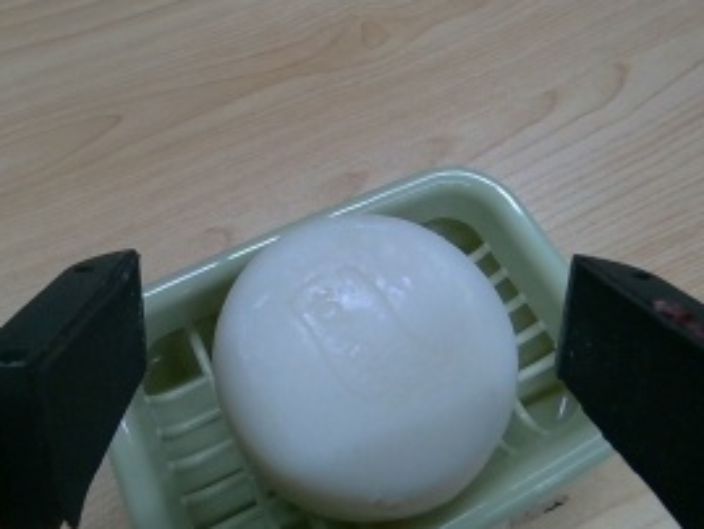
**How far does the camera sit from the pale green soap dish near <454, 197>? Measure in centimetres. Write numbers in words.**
sixteen centimetres

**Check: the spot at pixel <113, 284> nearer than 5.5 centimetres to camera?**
no

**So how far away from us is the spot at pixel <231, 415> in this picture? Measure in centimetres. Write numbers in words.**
twelve centimetres

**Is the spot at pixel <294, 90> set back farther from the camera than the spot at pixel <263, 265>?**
yes

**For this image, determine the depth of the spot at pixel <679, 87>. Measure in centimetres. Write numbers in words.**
twenty-three centimetres

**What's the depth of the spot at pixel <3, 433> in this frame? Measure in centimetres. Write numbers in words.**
six centimetres

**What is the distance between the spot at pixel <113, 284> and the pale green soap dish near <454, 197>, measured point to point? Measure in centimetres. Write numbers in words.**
eleven centimetres

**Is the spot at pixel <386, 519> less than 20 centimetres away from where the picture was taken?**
yes

